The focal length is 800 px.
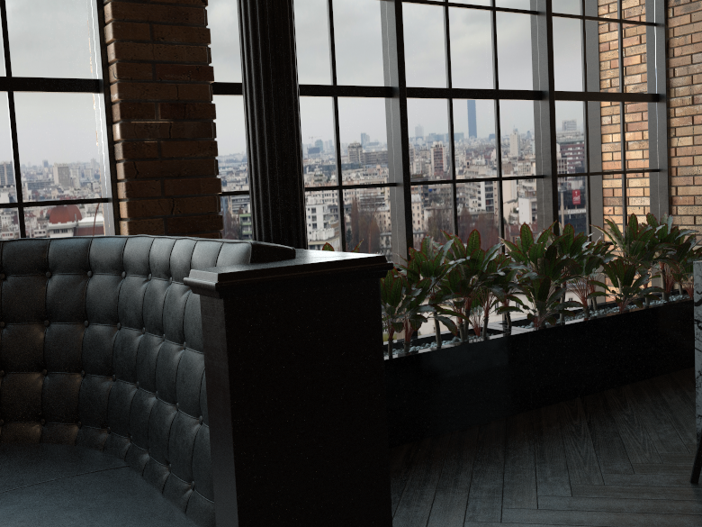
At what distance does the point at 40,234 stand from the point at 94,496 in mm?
1768

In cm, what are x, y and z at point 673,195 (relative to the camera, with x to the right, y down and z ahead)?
(240, -51, 598)

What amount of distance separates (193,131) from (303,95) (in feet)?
2.59

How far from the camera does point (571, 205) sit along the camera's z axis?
555 centimetres

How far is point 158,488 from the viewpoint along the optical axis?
7.47 feet

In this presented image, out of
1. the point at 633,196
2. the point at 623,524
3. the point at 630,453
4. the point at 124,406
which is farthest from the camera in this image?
the point at 633,196

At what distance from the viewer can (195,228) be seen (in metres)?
3.83

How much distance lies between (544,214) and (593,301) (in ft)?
2.15

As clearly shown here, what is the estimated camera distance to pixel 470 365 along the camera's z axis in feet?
14.2

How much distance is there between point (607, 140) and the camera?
571 centimetres

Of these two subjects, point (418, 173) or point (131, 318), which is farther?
point (418, 173)

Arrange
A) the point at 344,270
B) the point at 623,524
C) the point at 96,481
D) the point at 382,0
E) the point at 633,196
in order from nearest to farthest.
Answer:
1. the point at 344,270
2. the point at 96,481
3. the point at 623,524
4. the point at 382,0
5. the point at 633,196

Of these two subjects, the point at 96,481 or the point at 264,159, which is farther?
the point at 264,159

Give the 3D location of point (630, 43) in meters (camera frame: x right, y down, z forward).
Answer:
(2.02, -1.59, 5.80)

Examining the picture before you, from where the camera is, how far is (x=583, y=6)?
5.50 m

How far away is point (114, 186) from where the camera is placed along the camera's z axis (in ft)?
12.2

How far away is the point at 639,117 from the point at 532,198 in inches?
49.0

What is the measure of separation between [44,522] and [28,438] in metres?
0.83

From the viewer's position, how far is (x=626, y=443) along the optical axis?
3.96 meters

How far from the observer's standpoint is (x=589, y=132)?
5.61m

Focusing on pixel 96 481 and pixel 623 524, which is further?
pixel 623 524

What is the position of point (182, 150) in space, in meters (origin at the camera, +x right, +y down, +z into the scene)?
(-0.80, -0.53, 3.77)

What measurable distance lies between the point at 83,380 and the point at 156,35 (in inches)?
67.9
